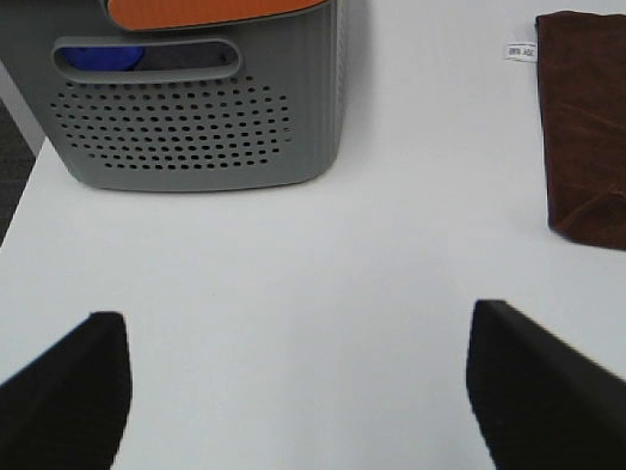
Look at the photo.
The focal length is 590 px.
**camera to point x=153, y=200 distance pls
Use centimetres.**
Maybe 48.3 cm.

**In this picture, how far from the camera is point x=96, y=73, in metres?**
0.373 m, roughly.

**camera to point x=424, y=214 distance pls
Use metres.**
Estimated at 0.457 m.

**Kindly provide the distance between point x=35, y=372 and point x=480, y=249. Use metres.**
About 0.382 m, straight-line.

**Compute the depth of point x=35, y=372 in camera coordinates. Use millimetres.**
Roughly 90 mm.

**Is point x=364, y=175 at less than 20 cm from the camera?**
No

